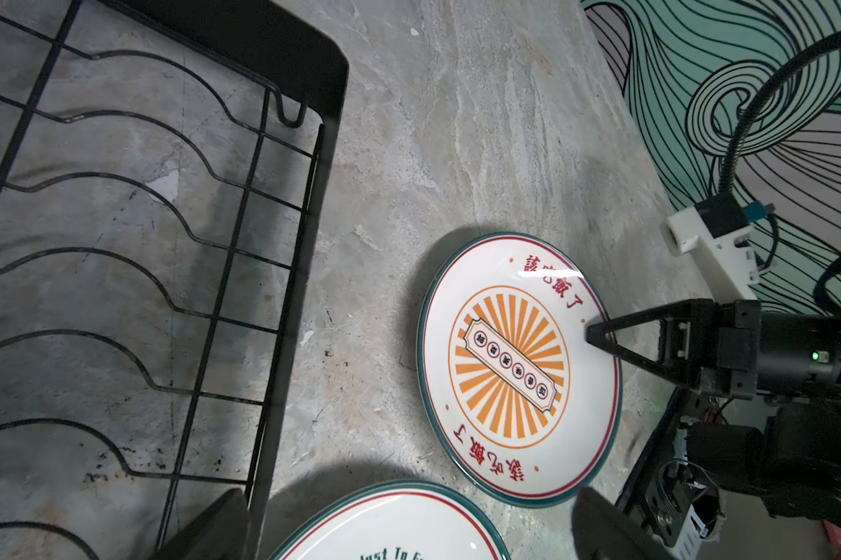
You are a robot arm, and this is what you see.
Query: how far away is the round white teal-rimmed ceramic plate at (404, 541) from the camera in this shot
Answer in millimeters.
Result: 217 millimetres
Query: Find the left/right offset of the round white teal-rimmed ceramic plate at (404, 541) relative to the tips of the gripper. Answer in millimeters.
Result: 3 millimetres to the left
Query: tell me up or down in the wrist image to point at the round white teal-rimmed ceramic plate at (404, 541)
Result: down
